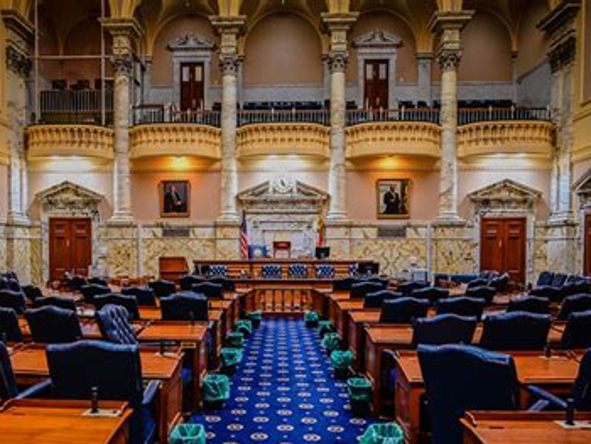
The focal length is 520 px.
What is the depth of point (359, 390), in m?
4.898
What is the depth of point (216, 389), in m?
5.074
